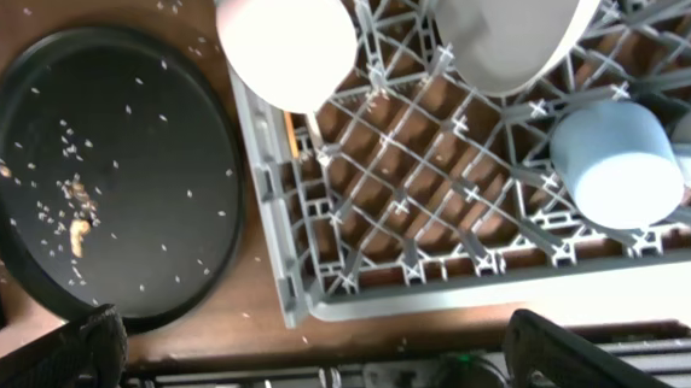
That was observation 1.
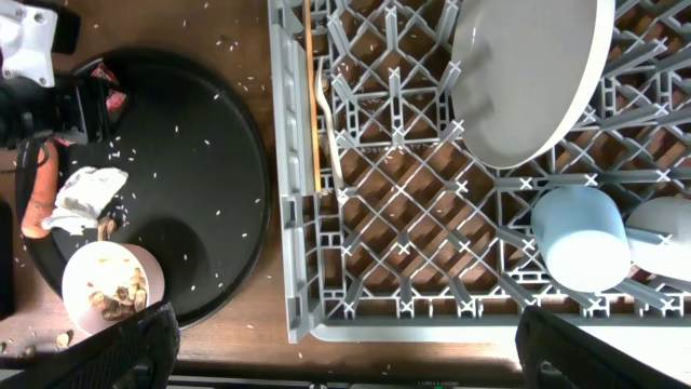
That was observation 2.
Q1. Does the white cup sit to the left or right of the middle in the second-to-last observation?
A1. Right

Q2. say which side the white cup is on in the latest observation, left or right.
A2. Right

